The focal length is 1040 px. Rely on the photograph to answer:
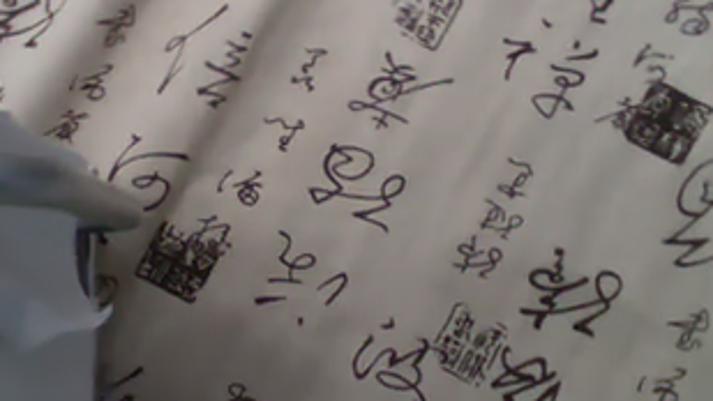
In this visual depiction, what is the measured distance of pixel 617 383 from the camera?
48.2 centimetres

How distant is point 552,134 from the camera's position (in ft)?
1.610

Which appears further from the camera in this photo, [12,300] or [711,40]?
[711,40]

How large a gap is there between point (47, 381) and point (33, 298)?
1.90 inches

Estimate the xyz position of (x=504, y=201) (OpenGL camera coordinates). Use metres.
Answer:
(0.068, -0.001, -0.487)

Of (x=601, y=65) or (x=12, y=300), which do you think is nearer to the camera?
(x=12, y=300)

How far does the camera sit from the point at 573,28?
1.626ft

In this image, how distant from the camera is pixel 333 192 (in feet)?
1.587

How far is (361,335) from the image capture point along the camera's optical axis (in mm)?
479

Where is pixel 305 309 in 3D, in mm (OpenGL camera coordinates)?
(-23, -51, -479)

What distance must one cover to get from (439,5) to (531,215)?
106 mm

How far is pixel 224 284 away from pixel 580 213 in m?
0.167

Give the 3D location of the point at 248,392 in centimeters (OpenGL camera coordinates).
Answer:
(-5.0, -8.9, -47.4)

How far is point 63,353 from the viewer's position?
0.376 m

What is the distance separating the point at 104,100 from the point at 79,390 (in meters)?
0.143

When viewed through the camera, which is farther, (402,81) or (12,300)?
(402,81)

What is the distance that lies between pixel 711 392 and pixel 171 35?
29.6 cm

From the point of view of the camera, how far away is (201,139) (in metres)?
0.477

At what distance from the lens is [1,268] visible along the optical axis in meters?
0.300

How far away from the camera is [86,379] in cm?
41.8

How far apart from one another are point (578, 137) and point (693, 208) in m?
0.062
